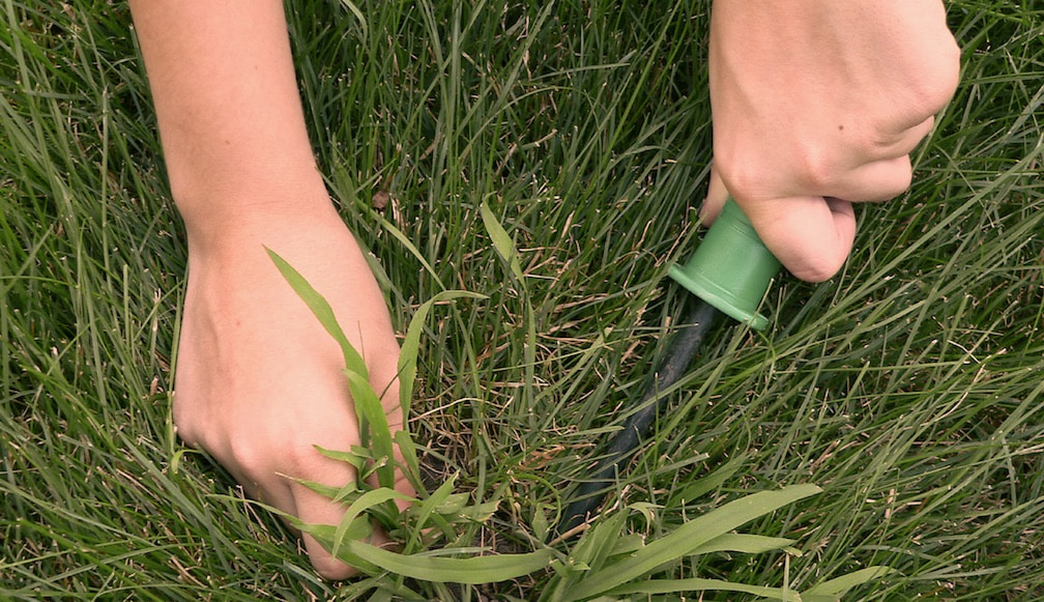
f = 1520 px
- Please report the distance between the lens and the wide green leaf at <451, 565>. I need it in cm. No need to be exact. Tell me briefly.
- In camera coordinates, the wide green leaf at <451, 565> has a depth of 53 cm.
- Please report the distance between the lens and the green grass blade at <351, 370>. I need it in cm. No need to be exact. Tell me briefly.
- In camera coordinates, the green grass blade at <351, 370> has a depth of 54 cm.
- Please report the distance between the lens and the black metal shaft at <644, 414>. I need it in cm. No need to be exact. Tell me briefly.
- In camera coordinates, the black metal shaft at <644, 414> has a depth of 59 cm.
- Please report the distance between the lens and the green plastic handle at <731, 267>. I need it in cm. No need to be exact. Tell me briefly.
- In camera coordinates, the green plastic handle at <731, 267> has a depth of 59 cm.
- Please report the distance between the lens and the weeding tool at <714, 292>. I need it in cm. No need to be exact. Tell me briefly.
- In camera coordinates, the weeding tool at <714, 292> has a depth of 59 cm.
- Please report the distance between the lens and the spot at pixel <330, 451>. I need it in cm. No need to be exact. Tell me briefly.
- In camera coordinates, the spot at pixel <330, 451> has a depth of 54 cm.
